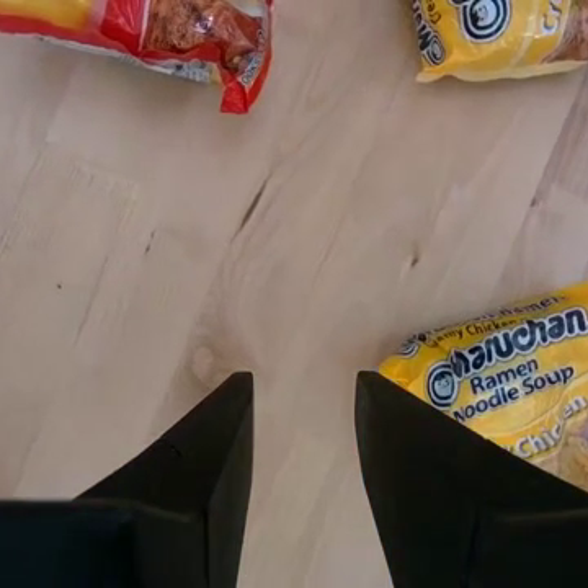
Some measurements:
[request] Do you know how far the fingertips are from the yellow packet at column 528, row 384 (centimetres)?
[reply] 19.0
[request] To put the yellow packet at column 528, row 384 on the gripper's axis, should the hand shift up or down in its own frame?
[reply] down
